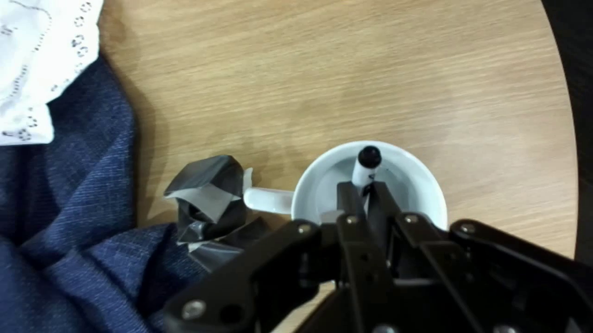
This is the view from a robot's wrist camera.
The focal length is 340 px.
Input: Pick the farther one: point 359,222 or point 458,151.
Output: point 458,151
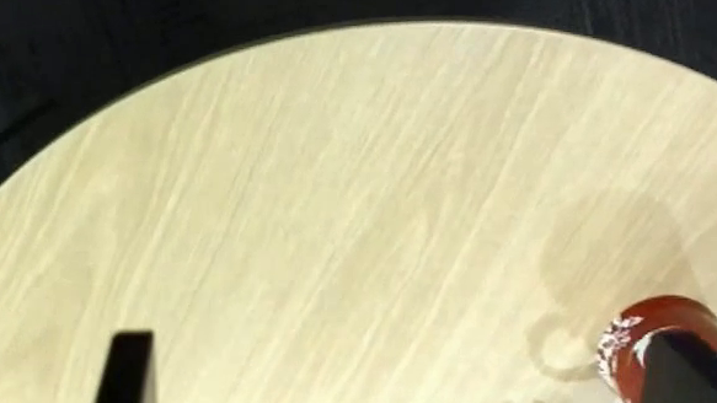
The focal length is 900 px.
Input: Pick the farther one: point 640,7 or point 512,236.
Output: point 640,7
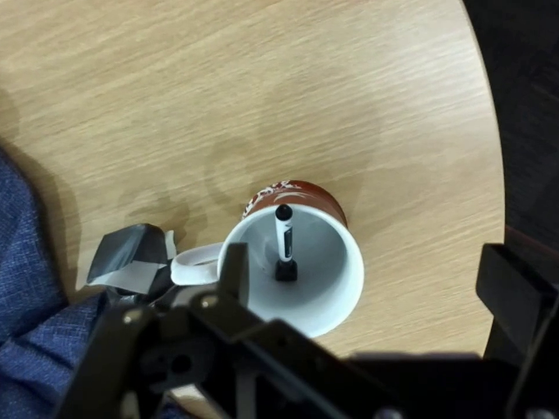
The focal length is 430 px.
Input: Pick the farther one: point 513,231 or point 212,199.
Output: point 513,231
